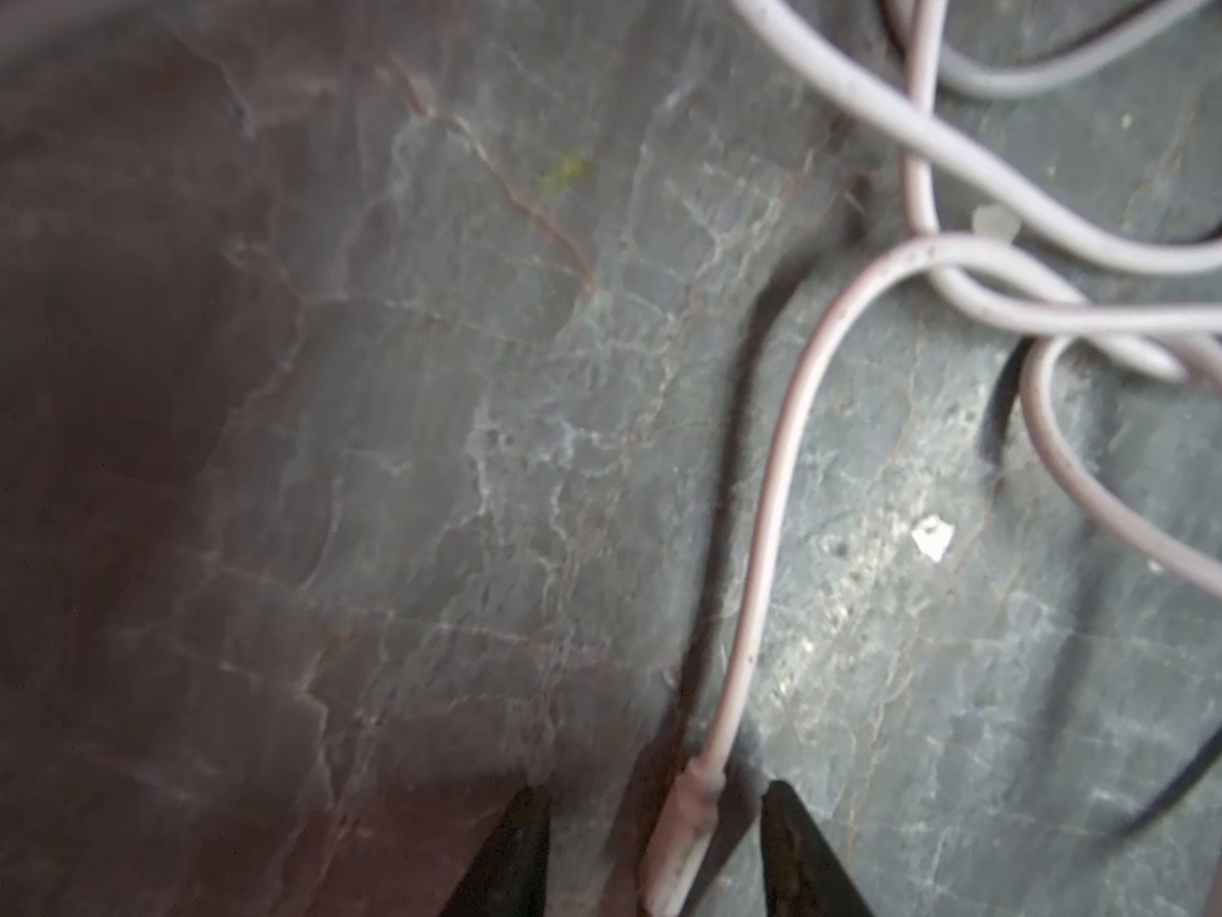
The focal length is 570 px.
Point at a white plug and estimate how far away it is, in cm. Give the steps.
Position in the image: (673, 856)
Opposite edges: (648, 916), (710, 767)
Apparent size = sqrt((710 - 648)**2 + (916 - 767)**2) = 161 px
Actual size ~ 2.7 cm
Distance from the camera = focal length * actual size / apparent size = 570 * 2.7 / 161 = 9.6 cm
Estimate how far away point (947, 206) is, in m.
0.093
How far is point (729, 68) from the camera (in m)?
0.088
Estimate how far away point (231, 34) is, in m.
0.081
